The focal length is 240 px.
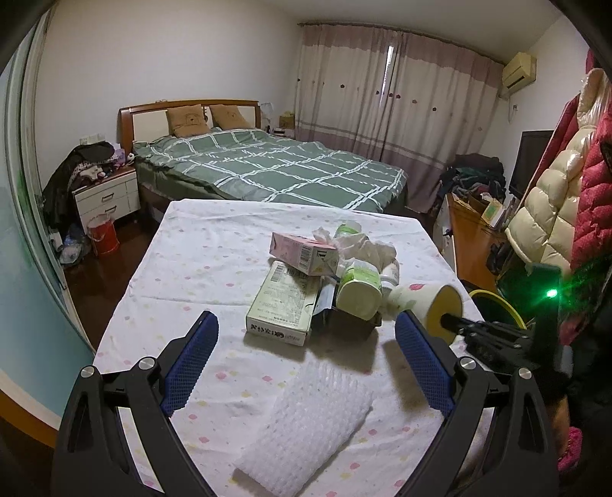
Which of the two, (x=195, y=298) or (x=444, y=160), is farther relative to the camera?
(x=444, y=160)

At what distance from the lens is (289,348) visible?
10.39 inches

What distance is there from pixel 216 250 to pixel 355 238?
0.236 m

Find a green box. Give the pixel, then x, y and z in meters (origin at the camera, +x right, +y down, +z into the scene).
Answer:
(280, 302), at (-0.027, 0.061, 0.281)

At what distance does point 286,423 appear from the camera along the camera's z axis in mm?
173

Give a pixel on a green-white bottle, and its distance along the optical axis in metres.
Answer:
(362, 285), 0.253 metres

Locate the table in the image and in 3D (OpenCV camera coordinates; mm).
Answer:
(198, 260), at (-175, 14, 368)

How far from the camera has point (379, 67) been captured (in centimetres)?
229.9

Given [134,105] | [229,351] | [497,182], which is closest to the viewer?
[229,351]

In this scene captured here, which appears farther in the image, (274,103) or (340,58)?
(274,103)

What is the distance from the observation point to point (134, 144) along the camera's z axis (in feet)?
5.012

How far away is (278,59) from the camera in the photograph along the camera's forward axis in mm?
2551

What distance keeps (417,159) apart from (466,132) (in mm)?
826

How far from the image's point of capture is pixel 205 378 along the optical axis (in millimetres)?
210

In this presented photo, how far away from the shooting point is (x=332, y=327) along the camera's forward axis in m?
0.275

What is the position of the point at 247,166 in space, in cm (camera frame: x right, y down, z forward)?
(-37.3, -56.8, 146.1)

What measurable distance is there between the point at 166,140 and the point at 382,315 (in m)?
2.222

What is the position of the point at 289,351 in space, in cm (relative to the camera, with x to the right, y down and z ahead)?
(-1.6, 11.6, 26.0)

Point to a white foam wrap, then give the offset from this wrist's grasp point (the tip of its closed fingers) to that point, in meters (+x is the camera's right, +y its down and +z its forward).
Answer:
(306, 432), offset (0.003, 0.125, 0.034)

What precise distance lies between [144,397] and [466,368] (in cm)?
10.8

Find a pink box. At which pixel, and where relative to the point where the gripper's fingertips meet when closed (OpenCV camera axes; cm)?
[301, 254], offset (-0.2, -3.1, 18.3)

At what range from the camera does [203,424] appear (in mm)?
167

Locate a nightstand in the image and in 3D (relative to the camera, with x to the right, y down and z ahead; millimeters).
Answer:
(104, 199), at (-1524, -406, 1296)
